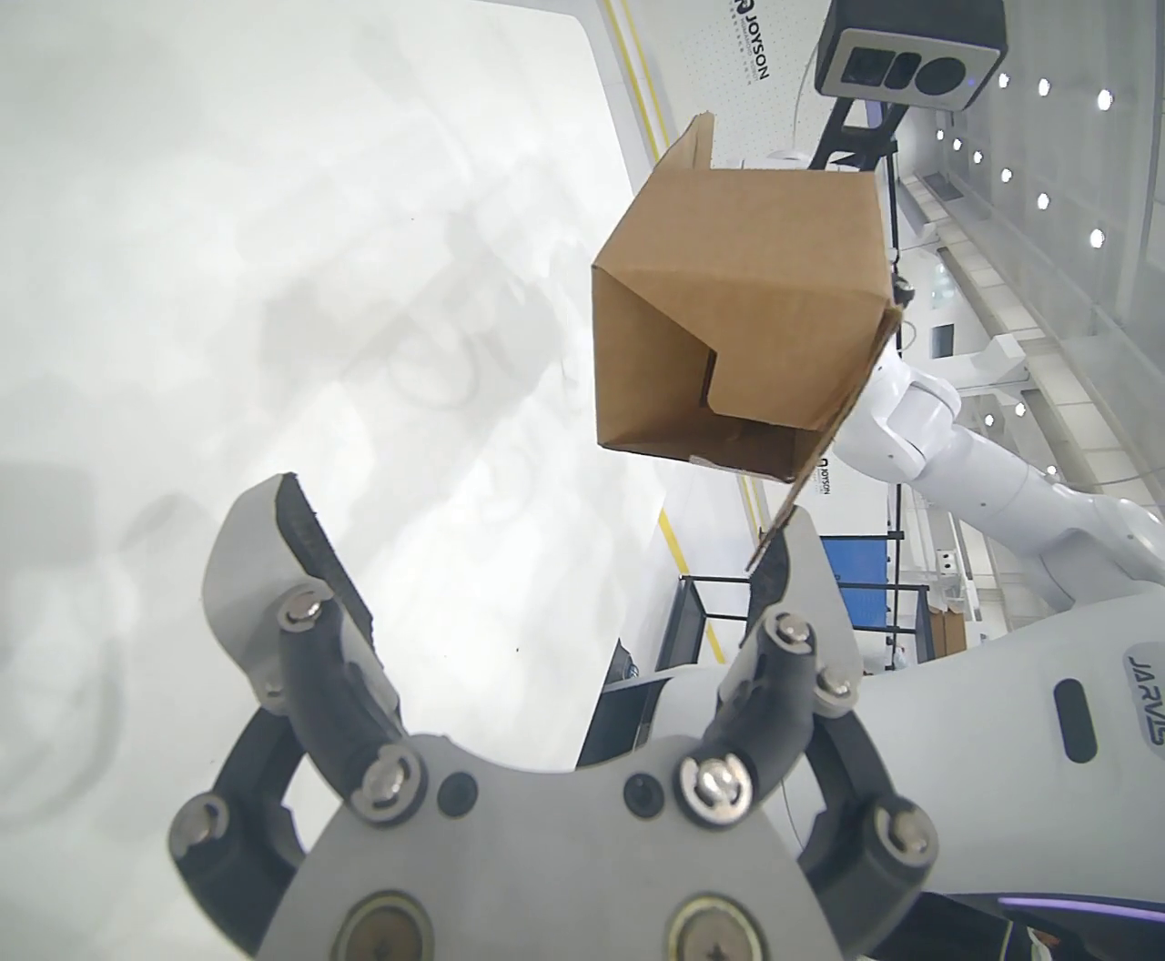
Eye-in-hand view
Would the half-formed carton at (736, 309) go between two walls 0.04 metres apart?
no

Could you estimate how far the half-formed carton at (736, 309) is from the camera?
11.7 centimetres

